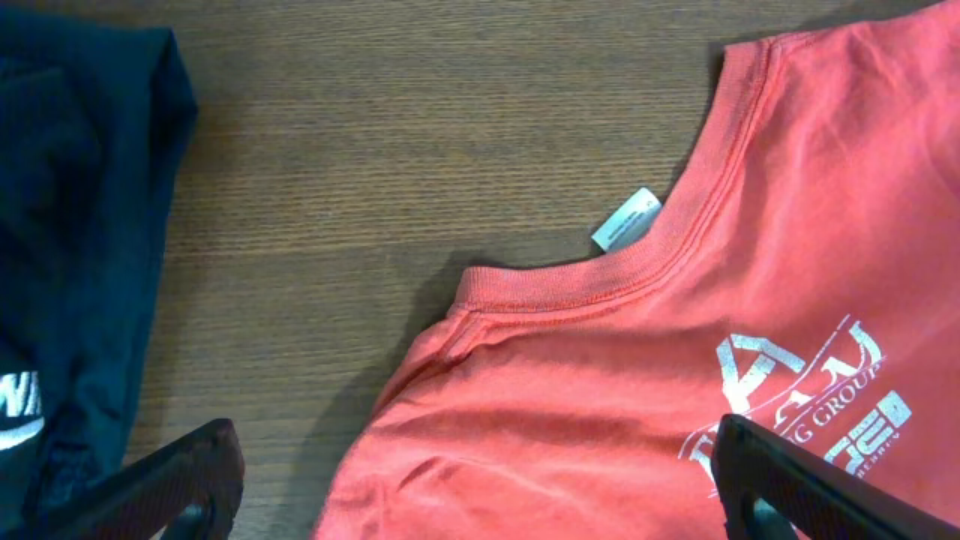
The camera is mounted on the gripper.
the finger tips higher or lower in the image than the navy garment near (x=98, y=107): Lower
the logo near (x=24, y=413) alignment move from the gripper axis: Left: 5.9in, then down: 1.6in
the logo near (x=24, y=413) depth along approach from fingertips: 2.0in
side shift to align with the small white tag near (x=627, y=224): Right: 2.6in
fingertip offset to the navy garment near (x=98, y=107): Left: 5.0in, then up: 2.0in, then forward: 3.8in
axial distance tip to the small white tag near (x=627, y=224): 5.2in
